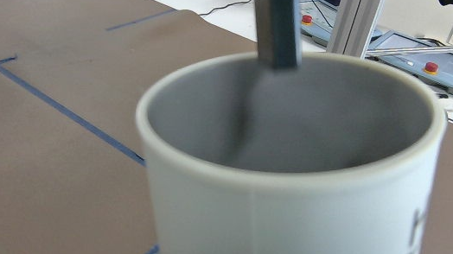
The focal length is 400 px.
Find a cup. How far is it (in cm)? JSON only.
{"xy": [290, 190], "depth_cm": 8.3}
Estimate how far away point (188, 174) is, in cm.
9.1
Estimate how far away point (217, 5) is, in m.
1.277
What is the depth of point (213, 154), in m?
0.145
